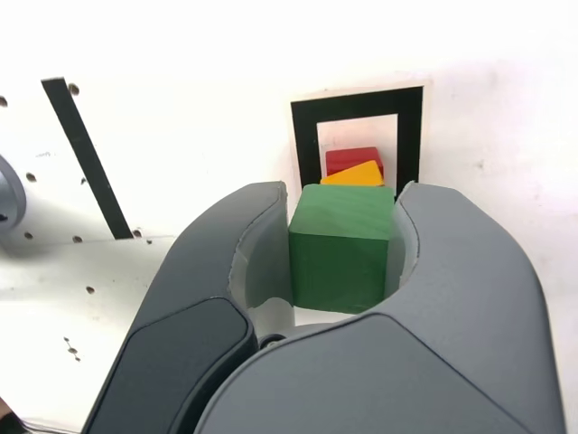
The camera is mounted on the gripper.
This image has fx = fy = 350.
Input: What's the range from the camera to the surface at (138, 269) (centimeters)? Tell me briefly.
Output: The camera is separated from the surface at (138, 269) by 36.2 cm.
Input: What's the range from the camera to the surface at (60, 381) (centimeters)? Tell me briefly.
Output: The camera is separated from the surface at (60, 381) by 47.5 cm.
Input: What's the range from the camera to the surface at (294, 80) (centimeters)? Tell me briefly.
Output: The camera is separated from the surface at (294, 80) by 25.9 cm.
